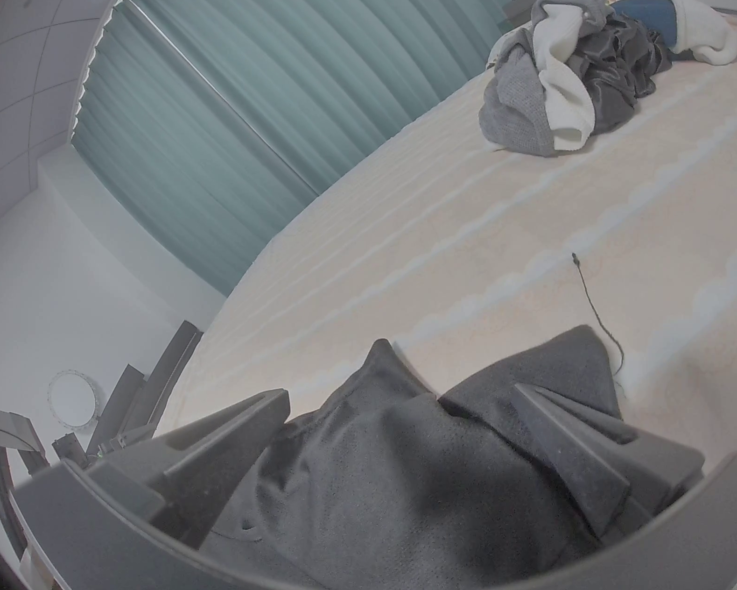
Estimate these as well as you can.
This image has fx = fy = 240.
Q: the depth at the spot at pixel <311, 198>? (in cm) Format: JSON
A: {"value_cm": 162.6}
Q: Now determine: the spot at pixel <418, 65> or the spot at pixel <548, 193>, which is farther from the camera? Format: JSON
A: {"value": "spot at pixel <418, 65>"}
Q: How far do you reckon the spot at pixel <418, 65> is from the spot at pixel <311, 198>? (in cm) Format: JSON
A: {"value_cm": 110.7}
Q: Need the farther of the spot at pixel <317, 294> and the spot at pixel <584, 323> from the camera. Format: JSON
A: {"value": "spot at pixel <317, 294>"}
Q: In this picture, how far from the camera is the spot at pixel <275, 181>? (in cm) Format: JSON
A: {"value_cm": 156.7}
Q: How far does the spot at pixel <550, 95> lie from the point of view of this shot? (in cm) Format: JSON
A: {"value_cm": 13.6}
